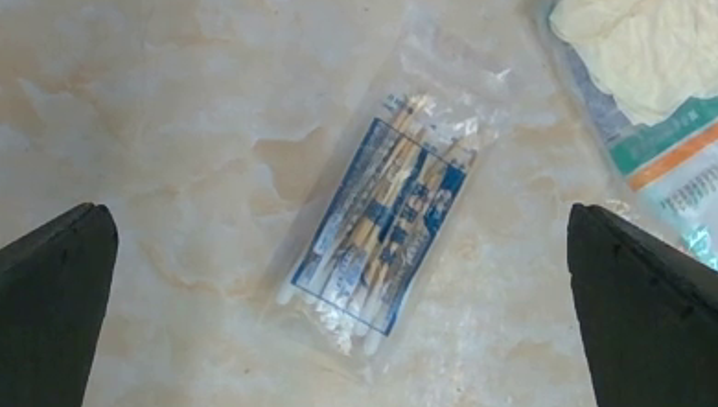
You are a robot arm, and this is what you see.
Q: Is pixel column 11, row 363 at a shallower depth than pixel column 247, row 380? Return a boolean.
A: True
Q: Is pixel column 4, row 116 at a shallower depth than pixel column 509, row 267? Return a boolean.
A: True
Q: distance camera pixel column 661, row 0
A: About 345 mm
